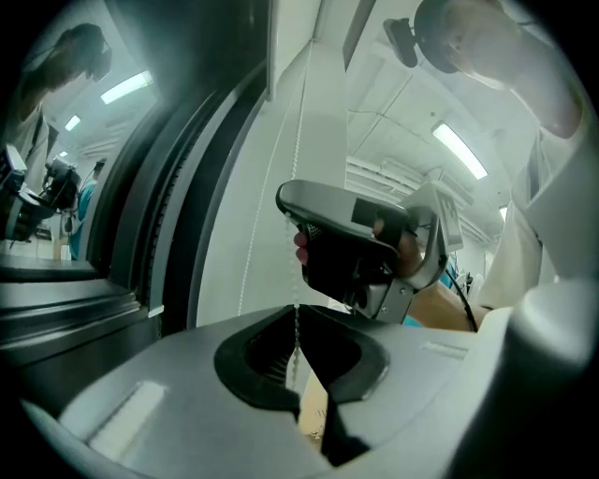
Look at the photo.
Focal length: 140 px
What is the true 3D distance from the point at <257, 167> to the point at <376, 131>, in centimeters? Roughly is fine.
201 centimetres
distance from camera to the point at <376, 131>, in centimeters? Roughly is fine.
142 centimetres
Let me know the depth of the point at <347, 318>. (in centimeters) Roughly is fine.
8 centimetres
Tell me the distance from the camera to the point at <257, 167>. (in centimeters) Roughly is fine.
25 centimetres
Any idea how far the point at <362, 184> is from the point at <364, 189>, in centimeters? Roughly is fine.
9 centimetres
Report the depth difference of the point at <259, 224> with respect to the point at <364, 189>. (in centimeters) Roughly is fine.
-191 centimetres
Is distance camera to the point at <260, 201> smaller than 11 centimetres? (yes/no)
no
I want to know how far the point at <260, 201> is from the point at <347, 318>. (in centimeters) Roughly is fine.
23 centimetres
